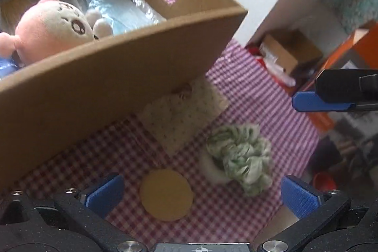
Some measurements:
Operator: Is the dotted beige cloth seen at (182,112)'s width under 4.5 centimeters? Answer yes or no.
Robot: no
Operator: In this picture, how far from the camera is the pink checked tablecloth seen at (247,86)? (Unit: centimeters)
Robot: 36.3
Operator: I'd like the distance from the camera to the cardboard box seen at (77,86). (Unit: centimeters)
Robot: 14.7
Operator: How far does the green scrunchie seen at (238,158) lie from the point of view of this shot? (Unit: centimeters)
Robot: 23.5
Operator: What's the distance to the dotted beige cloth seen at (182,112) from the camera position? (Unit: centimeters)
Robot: 27.9
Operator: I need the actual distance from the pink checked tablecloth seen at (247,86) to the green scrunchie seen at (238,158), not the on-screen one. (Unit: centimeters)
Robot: 15.9
